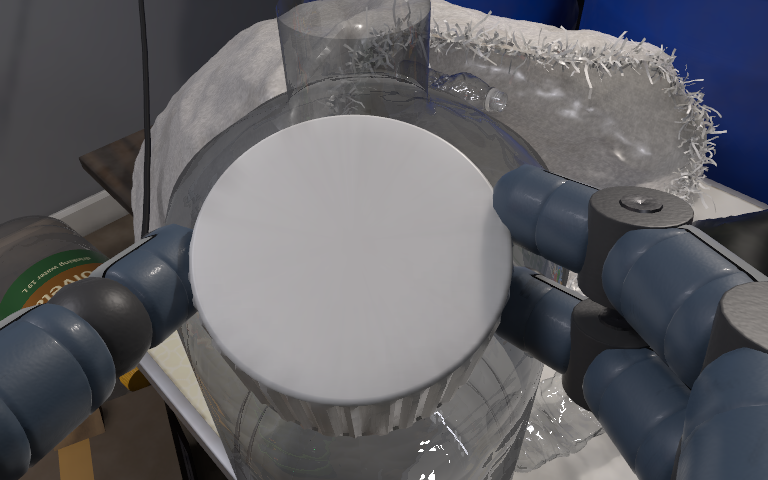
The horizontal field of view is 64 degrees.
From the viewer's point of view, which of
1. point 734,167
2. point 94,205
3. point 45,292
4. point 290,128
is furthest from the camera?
point 94,205

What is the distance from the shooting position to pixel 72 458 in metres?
0.984

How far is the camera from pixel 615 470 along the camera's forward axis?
0.458m

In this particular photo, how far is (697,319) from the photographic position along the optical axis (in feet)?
0.255

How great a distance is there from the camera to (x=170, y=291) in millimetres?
110

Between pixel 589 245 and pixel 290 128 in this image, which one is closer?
pixel 589 245

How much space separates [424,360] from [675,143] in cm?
69.2

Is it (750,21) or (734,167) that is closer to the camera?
(750,21)

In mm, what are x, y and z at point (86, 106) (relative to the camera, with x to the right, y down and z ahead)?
(-746, -335, 1533)

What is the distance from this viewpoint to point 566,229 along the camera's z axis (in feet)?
0.343

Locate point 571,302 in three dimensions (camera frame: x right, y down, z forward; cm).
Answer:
(3.6, 1.2, 11.7)

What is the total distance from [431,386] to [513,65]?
800mm

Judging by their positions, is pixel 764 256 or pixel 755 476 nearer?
pixel 755 476

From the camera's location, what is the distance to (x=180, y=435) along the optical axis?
1.129m

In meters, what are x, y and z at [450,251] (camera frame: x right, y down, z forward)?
(0.012, 0.002, 0.113)

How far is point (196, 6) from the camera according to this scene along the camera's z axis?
160.9cm

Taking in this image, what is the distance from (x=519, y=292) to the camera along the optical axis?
122mm

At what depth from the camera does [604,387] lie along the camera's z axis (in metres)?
0.103

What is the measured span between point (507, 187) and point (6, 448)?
89 millimetres

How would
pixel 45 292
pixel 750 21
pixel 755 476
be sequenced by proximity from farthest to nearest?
pixel 45 292, pixel 750 21, pixel 755 476

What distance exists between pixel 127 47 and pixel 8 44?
268mm

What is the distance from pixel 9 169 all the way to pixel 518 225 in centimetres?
165.8

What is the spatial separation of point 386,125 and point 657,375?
68 millimetres
